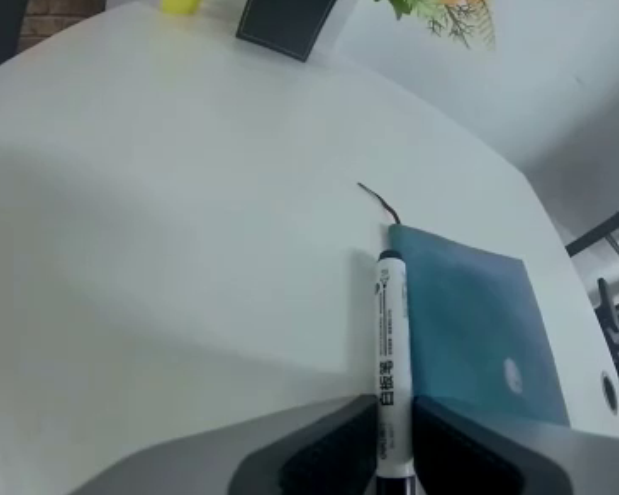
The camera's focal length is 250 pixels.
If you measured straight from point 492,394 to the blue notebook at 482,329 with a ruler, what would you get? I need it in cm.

Around 4.2 centimetres

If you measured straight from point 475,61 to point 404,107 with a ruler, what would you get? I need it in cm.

Around 36.1 centimetres

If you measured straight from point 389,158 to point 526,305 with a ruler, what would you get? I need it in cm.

Around 18.5 centimetres

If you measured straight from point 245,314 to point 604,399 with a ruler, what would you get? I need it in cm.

Around 42.0 centimetres

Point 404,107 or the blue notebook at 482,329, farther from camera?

Point 404,107

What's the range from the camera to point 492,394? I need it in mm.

Around 105 millimetres

